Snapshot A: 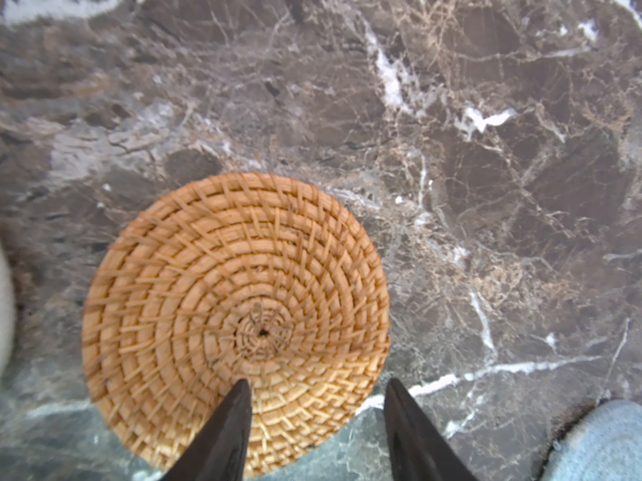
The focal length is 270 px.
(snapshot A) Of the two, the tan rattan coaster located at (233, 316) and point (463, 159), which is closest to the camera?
the tan rattan coaster located at (233, 316)

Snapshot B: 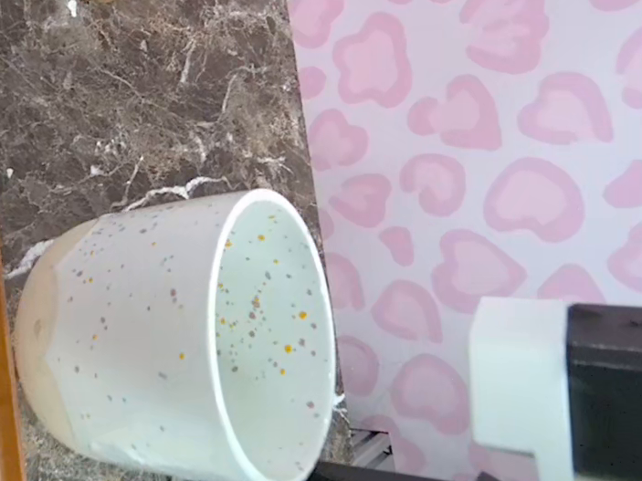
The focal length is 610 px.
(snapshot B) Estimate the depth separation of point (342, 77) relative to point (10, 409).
approximately 405 mm

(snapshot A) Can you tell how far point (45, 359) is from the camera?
approximately 82 mm

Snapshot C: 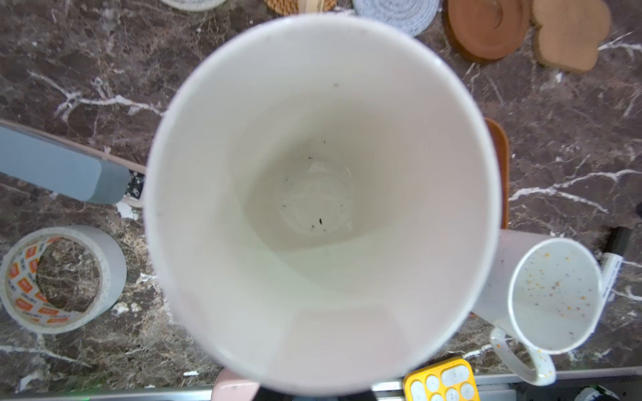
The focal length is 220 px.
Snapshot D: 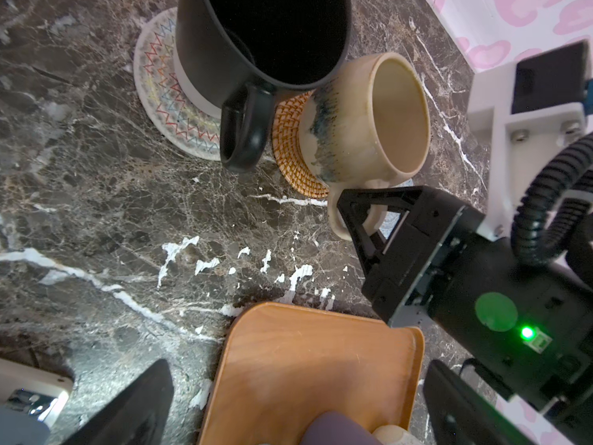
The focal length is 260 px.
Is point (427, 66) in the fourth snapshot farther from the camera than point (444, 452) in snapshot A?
yep

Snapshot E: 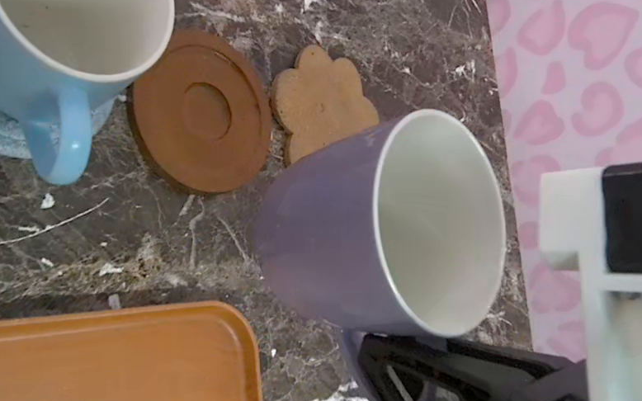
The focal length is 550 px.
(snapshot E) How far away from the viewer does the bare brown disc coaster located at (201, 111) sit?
approximately 388 mm

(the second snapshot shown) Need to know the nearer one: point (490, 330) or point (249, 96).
point (490, 330)

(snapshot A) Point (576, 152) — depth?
approximately 137 mm

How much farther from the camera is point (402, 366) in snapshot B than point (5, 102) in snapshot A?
629 mm

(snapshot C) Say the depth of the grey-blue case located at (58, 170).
approximately 173 mm

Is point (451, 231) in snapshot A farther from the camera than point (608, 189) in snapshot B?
nope

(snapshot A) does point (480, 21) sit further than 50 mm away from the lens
yep

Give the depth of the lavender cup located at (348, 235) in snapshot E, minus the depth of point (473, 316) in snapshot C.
-62 mm

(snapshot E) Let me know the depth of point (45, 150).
approximately 251 mm

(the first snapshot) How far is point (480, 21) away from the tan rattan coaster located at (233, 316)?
approximately 145 mm

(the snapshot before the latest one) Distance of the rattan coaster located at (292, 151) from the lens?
approximately 254 mm

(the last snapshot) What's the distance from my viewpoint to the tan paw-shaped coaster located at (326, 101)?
approximately 469 mm

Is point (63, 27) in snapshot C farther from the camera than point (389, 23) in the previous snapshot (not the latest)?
nope

